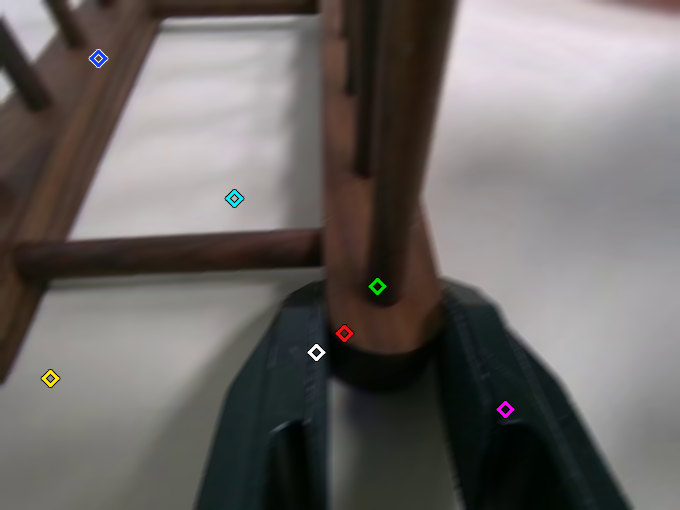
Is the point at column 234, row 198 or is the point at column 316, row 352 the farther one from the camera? The point at column 234, row 198.
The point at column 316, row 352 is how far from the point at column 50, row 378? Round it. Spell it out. Seven centimetres.
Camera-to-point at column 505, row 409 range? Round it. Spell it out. Six centimetres.
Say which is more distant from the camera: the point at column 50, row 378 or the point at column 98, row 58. The point at column 98, row 58.
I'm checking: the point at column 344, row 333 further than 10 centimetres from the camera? No.
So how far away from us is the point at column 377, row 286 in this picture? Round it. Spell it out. Eight centimetres.
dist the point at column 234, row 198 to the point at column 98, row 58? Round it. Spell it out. Eight centimetres.
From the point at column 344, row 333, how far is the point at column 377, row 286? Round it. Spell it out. One centimetre.
